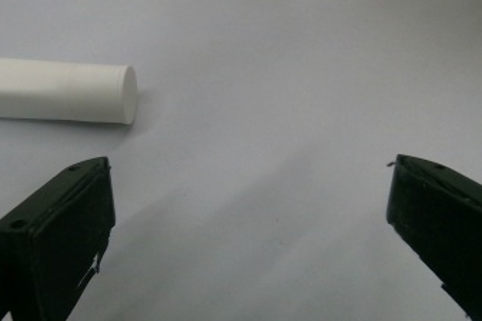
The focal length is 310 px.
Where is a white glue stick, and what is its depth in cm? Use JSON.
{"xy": [30, 89], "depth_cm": 12.1}
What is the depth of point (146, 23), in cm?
17.2
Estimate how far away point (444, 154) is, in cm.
14.6
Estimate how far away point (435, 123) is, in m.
0.15
